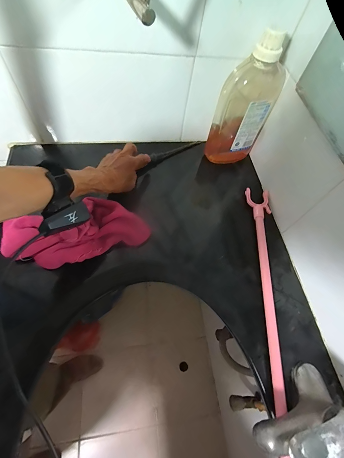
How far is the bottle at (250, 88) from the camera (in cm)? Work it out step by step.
Edge pixels: (282, 31), (212, 163)
Actual size: about 30.8 cm
Size in the image = sqrt((282 - 212)^2 + (163 - 31)^2) = 149 px
Focal length: about 230 px
Depth = focal length * actual size / size in the image = 230 * 30.8 / 149 = 47.5 cm
